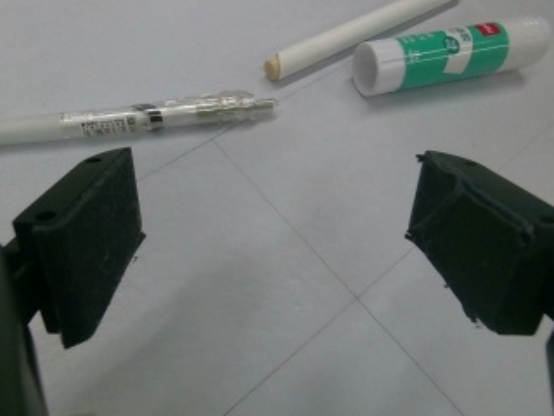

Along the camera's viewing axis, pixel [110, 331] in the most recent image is 124 millimeters out.
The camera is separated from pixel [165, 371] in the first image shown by 120 millimeters.
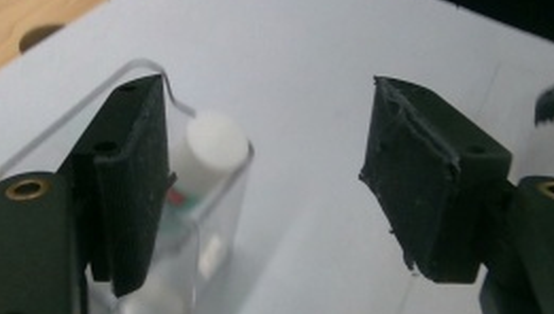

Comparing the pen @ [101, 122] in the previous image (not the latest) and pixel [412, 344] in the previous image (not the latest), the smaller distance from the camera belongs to pixel [412, 344] in the previous image (not the latest).
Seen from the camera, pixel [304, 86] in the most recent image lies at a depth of 344 millimeters.
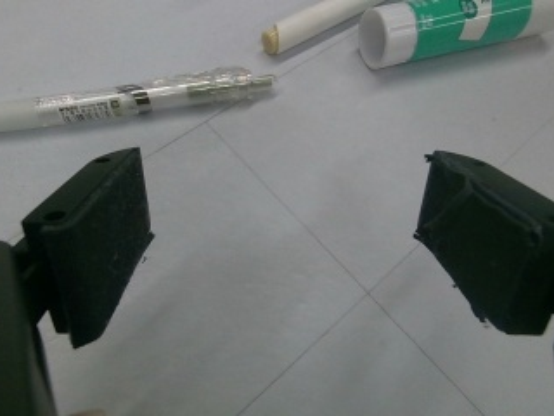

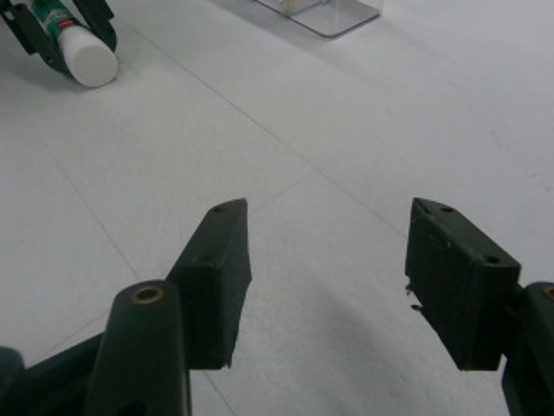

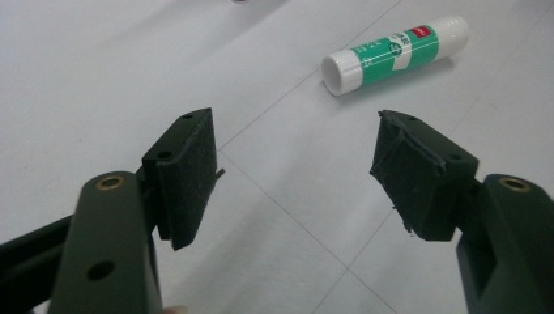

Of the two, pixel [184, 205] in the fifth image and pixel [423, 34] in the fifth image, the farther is pixel [423, 34] in the fifth image.
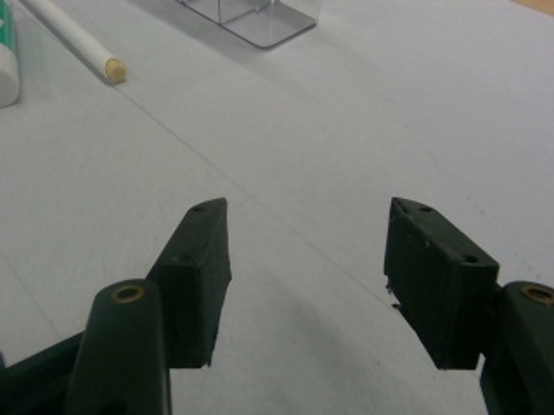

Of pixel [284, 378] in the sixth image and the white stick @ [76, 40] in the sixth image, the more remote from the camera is the white stick @ [76, 40] in the sixth image.
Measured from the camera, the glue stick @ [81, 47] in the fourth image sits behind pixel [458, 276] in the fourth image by 137 millimeters.
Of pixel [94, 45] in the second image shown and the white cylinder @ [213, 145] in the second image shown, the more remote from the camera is pixel [94, 45] in the second image shown.
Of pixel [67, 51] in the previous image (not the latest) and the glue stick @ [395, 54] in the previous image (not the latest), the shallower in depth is the glue stick @ [395, 54] in the previous image (not the latest).
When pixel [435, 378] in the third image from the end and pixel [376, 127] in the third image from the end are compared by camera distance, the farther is pixel [376, 127] in the third image from the end.
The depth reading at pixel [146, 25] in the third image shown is 178 millimeters.
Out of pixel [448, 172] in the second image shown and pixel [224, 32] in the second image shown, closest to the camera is pixel [448, 172] in the second image shown.
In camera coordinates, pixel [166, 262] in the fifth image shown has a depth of 134 millimeters.
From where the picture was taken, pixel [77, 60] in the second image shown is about 322 millimeters away.
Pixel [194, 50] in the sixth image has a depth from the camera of 242 millimeters.
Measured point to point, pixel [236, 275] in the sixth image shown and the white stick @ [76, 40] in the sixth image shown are 185 millimeters apart.
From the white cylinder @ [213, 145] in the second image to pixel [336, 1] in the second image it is 276 millimeters.
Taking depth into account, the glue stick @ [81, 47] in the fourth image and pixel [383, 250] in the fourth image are 193 millimeters apart.
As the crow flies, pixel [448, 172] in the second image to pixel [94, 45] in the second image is 312 millimeters.
